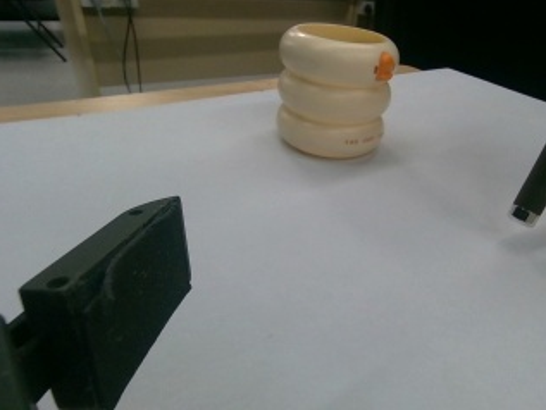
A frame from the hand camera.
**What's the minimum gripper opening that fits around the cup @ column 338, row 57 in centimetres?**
around 9.7 centimetres

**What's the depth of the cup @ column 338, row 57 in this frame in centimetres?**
around 28.4 centimetres

